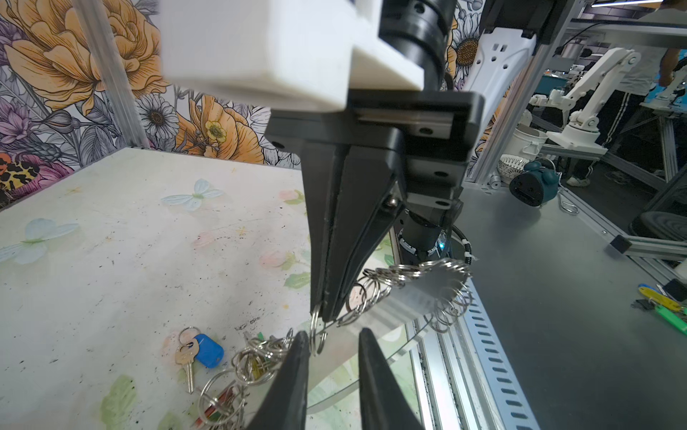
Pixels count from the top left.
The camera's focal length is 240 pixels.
The correct sideways move for the gripper to avoid the blue tag near x=211, y=353 is to the right.
Best lateral move for the gripper to clear the key near x=187, y=351: right.
